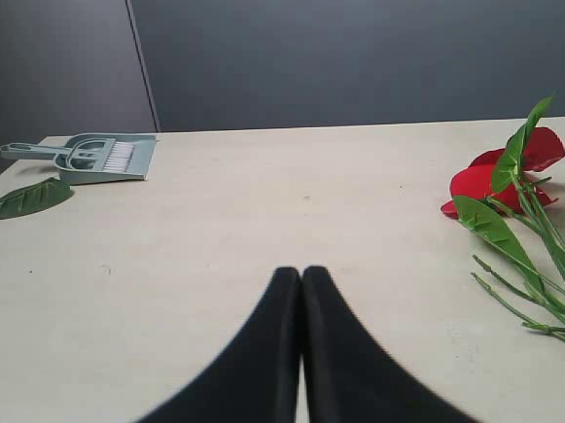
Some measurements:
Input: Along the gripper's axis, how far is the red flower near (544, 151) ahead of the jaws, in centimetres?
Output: About 35.2 cm.
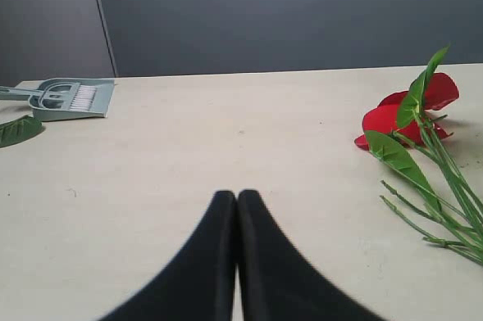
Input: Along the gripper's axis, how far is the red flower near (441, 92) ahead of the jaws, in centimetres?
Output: About 35.2 cm.
